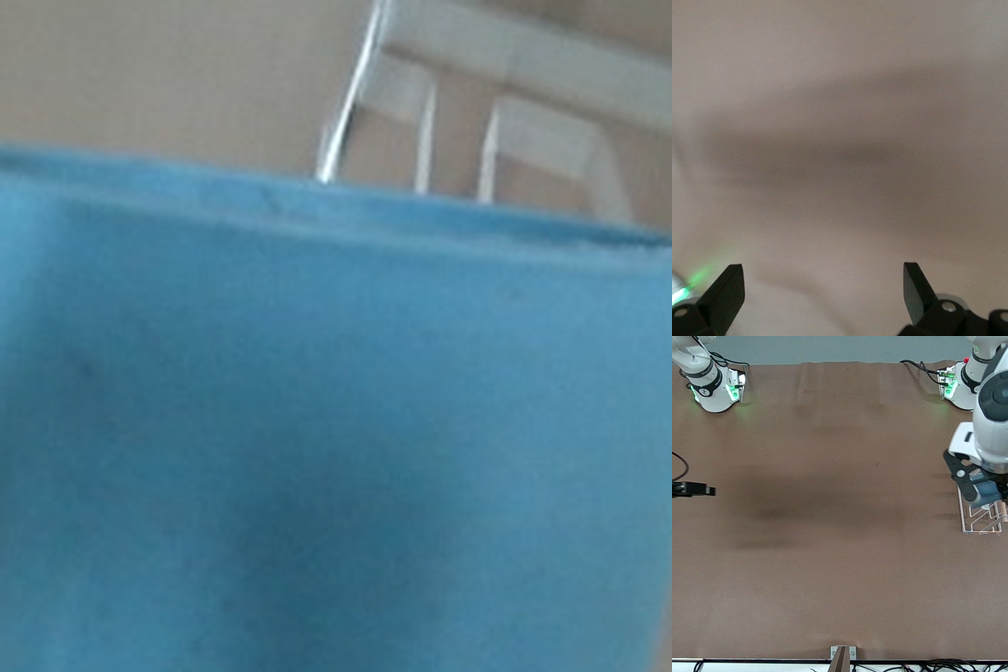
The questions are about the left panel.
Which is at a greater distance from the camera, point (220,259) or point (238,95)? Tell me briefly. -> Between point (220,259) and point (238,95), the object deeper in the scene is point (238,95).
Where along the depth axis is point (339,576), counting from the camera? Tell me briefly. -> From the lens, point (339,576) is about 10.7 centimeters away.
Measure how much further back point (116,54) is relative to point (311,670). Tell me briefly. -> The depth of point (116,54) exceeds that of point (311,670) by 41.1 centimeters.
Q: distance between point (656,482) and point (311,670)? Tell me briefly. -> The segment joining point (656,482) and point (311,670) has a length of 3.5 centimeters.
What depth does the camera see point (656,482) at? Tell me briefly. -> Measured from the camera, point (656,482) is 11.9 centimeters away.
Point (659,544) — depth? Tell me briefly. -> Along the camera's viewing axis, point (659,544) is 12.3 centimeters out.
